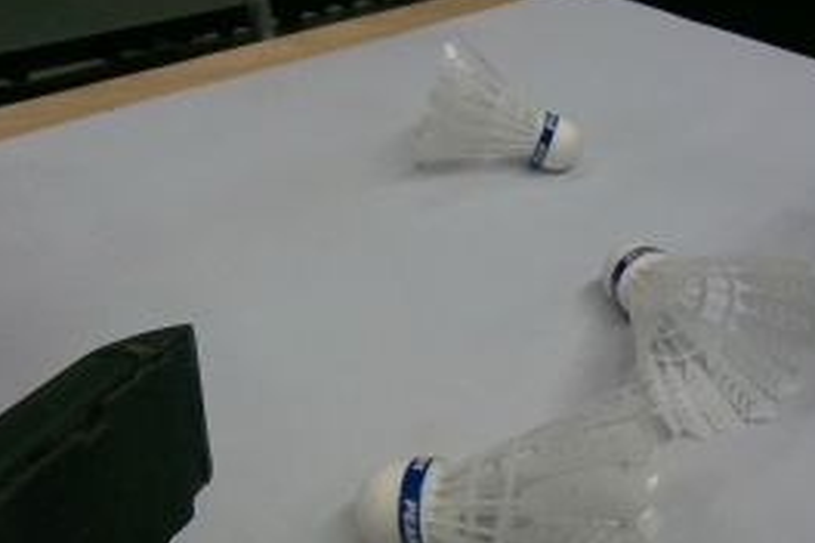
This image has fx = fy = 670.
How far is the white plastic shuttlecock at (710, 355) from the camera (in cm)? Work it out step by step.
Physical size ~ 5.9 cm
Opposite edges: (703, 435), (719, 257)
Apparent size = sqrt((719 - 703)**2 + (435 - 257)**2) = 179 px
Distance from the camera = focal length * physical size / apparent size = 670 * 5.9 / 179 = 22.1 cm
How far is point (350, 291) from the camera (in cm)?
26.5
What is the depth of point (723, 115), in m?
0.401
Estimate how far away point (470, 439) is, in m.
0.213
